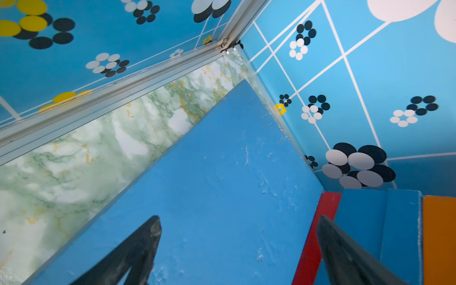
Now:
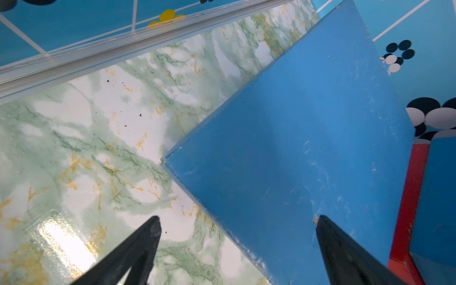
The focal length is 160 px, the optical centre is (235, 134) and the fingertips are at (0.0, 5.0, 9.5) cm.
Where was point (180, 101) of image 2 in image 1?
[64, 201]
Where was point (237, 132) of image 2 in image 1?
out of view
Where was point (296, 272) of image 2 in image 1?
out of view
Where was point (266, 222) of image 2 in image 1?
out of view
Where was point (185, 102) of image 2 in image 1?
[71, 200]
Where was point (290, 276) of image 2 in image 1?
out of view
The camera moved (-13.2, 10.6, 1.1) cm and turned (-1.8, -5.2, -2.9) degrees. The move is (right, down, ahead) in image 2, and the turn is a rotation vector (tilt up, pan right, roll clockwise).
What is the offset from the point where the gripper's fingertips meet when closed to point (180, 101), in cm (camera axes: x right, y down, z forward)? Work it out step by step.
In image 1: (64, 201)
Lens distortion: small
Corrected for the turn = (64, 201) rotated by (1.8, 5.2, 2.9) degrees = (91, 182)
Parallax in x = 91 - 180 = -89 px
Pixels from centre = 91 - 235 = -144 px
Depth = (focal length × move right - pixels from centre × move ahead) / parallax = (160 × (-13.2) - (-144) × 1.1) / (-89) = (-2112 - (-158.4)) / (-89) = -1953.6 / (-89) = 22.0 cm
Right of the camera ≈ -7.5 cm
Down from the camera ≈ -4.2 cm
From the fingertips = (right, down, depth) - fingertips = (-7.5, -4.2, 22.0) - (0.0, 5.0, 9.5) = (-7.5, -9.2, 12.5) cm
Between the fingers? no
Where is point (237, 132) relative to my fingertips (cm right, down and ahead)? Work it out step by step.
In image 1: out of view, so can't triangulate
Depth by eye ≈ 11.9 cm
Right of the camera = (x - centre x) × depth / focal length = (237 - 235) × 11.9 / 160 = 0.1 cm
Down from the camera = (y - centre y) × depth / focal length = (132 - 134) × 11.9 / 160 = -0.1 cm
From the fingertips = (right, down, depth) - fingertips = (0.1, -0.1, 11.9) - (0.0, 5.0, 9.5) = (0.1, -5.1, 2.4) cm
Between the fingers? no
